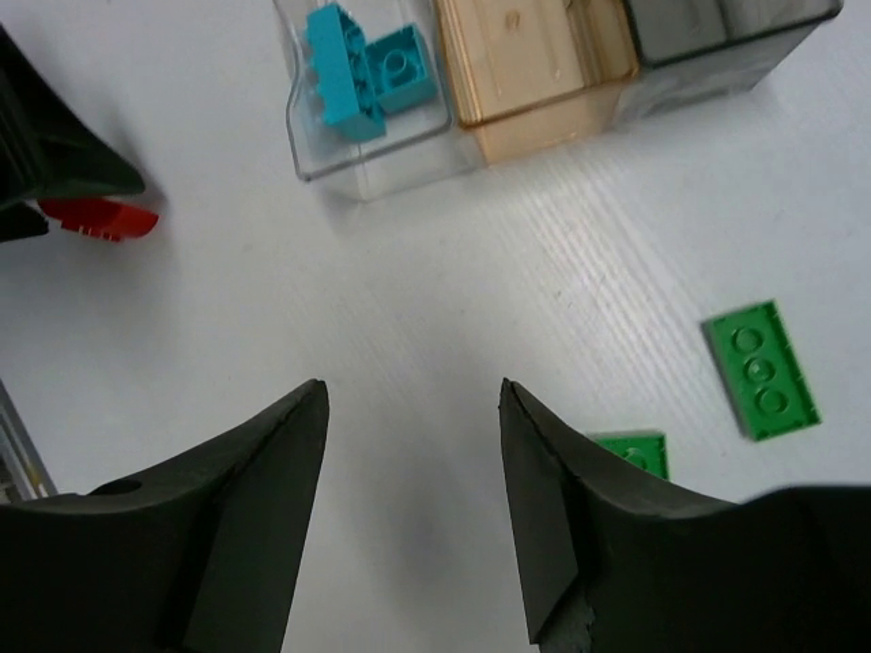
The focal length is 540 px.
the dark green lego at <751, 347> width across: 3.4 cm
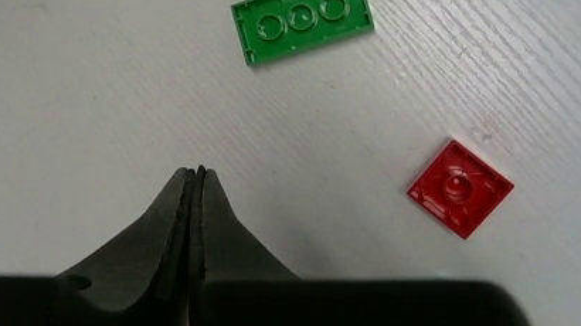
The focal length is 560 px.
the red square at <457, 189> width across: 3.2 cm
